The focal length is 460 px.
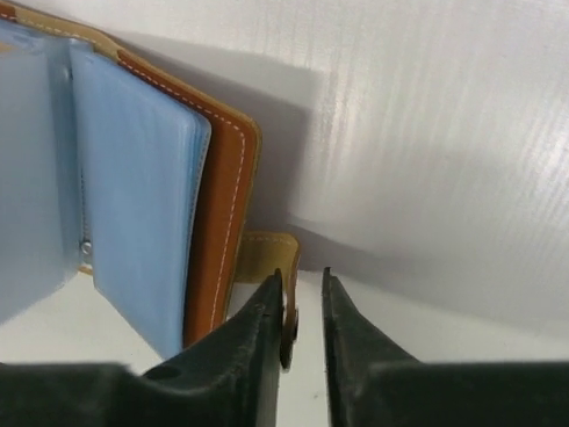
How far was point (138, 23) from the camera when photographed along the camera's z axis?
14.3 cm

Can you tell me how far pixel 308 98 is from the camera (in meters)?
0.133

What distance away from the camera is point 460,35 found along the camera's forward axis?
0.111m

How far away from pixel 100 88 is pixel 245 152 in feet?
0.174

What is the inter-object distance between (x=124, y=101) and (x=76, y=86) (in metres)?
0.027

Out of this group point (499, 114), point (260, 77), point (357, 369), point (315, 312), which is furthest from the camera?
point (315, 312)

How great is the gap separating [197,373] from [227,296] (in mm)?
69

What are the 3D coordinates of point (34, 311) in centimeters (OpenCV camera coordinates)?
(-12.6, 5.0, 23.7)

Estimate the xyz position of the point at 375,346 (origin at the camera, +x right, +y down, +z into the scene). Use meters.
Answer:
(0.018, 0.026, 0.086)

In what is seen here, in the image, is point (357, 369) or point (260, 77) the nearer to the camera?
point (357, 369)

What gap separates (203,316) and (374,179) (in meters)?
0.070

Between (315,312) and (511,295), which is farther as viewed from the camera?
(315,312)

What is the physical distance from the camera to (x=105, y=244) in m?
0.168

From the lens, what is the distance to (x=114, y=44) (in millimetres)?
142

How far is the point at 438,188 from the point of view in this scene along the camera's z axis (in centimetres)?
13.0

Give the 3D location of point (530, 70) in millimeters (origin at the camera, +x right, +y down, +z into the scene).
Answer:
(61, -36, 108)

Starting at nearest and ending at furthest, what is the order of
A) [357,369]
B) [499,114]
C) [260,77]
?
[357,369], [499,114], [260,77]

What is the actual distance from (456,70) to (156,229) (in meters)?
0.096

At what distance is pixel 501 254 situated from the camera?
132 millimetres

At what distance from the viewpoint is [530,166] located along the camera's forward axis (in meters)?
0.118

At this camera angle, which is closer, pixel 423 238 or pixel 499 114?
pixel 499 114

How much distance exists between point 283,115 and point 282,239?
0.133 ft

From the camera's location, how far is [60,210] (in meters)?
0.164
